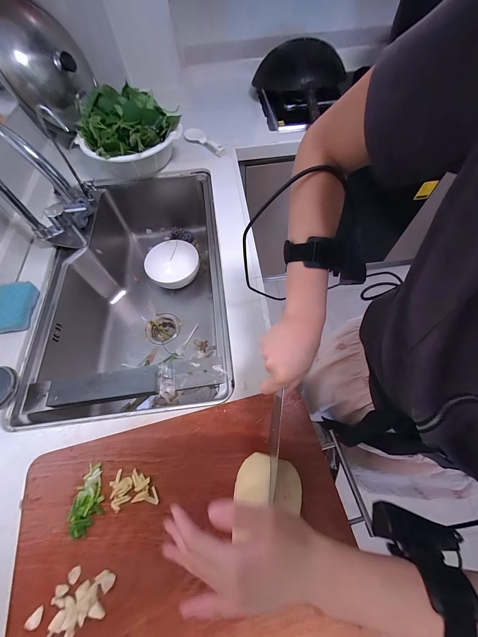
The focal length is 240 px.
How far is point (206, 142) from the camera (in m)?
0.811
